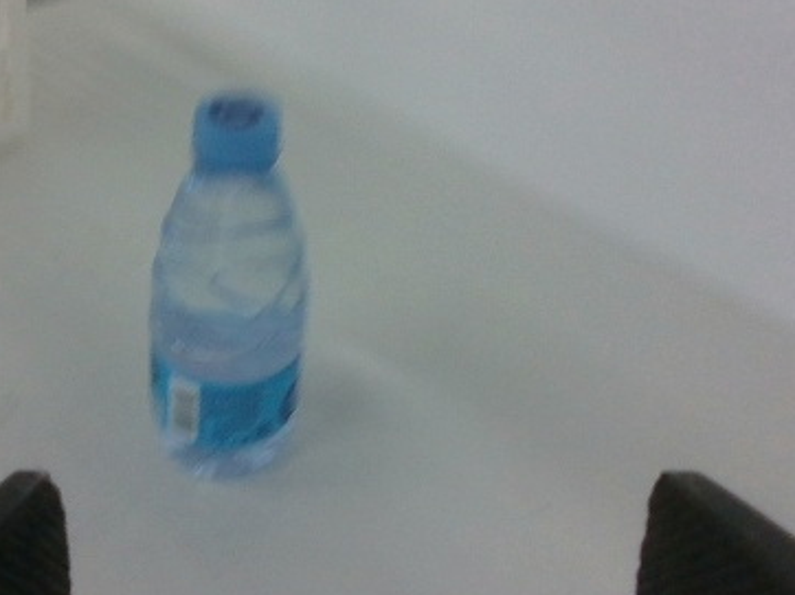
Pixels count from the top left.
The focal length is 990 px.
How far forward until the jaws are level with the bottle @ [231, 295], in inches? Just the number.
9.5
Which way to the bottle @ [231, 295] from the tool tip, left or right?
left
